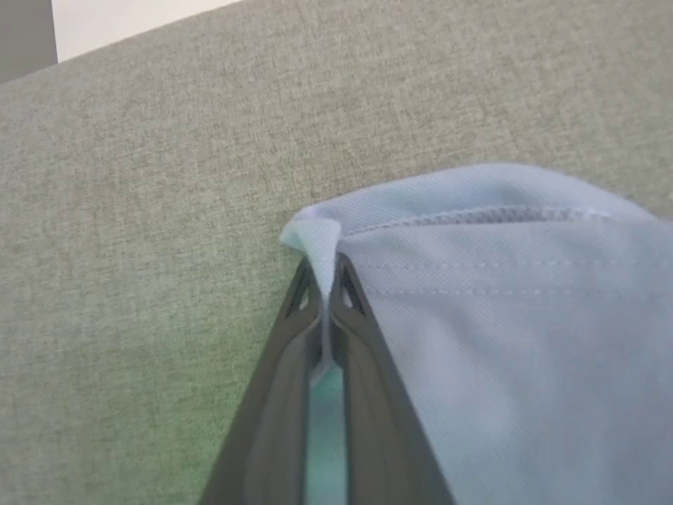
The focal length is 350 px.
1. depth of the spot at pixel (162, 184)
~101 mm
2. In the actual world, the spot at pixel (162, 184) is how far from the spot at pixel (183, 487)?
~89 mm
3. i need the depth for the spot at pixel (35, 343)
~97 mm
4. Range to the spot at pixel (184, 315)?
~97 mm
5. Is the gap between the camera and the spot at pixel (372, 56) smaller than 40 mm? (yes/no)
no
